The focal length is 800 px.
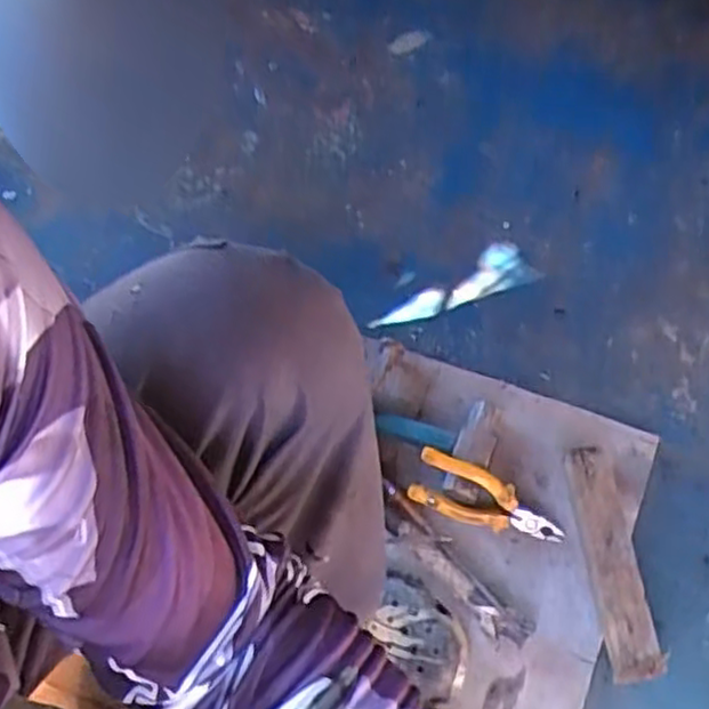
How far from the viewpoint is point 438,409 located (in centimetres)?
91.2

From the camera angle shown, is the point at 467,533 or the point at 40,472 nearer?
the point at 40,472

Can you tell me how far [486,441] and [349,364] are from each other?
1.464 ft

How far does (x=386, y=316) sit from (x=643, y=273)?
32.5 centimetres

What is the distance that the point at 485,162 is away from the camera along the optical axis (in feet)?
3.644

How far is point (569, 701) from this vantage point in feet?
2.419

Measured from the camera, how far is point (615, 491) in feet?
2.621

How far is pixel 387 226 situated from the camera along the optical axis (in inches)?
42.62

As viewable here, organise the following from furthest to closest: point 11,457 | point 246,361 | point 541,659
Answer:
point 541,659 → point 246,361 → point 11,457

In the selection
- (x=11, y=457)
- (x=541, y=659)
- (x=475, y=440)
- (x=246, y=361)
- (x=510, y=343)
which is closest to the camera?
(x=11, y=457)

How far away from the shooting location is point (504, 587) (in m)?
0.787

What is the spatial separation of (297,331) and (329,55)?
0.894 meters

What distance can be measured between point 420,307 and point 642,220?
31.3 centimetres

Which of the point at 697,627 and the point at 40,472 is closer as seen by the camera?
the point at 40,472

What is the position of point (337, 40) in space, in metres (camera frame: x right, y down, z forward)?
(-0.025, -0.465, 1.175)

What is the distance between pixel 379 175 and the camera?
1.076 metres

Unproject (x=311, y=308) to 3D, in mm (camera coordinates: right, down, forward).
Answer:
(-22, -23, 401)

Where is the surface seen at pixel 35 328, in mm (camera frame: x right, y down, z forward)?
(-102, -8, 258)

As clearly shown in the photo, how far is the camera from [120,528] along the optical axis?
30.1cm

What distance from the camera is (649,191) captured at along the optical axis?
1.018 m

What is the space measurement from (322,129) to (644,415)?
22.76 inches

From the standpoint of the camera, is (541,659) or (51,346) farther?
(541,659)

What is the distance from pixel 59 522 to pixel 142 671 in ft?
0.296
